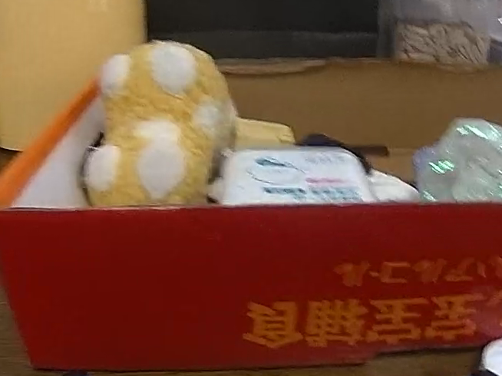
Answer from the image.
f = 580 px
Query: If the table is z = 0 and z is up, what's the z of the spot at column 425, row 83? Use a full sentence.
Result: The spot at column 425, row 83 is 6 centimetres above the table.
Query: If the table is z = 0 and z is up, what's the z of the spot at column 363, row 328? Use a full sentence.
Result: The spot at column 363, row 328 is 2 centimetres above the table.
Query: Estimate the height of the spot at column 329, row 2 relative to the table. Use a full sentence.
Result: Relative to the table, the height of the spot at column 329, row 2 is 9 centimetres.
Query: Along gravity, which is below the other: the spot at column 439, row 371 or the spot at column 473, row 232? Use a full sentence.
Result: The one that's lower is the spot at column 439, row 371.
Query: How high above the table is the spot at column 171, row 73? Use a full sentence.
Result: Relative to the table, the height of the spot at column 171, row 73 is 9 centimetres.
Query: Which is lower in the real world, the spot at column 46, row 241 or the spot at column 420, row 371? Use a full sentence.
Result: Of the spot at column 46, row 241 and the spot at column 420, row 371, the spot at column 420, row 371 is lower.
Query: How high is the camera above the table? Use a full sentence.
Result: The lens's height over the table is 15 centimetres.
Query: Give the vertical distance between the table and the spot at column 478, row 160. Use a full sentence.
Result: The spot at column 478, row 160 is 6 centimetres above the table.
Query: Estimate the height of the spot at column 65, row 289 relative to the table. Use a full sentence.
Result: Relative to the table, the height of the spot at column 65, row 289 is 4 centimetres.
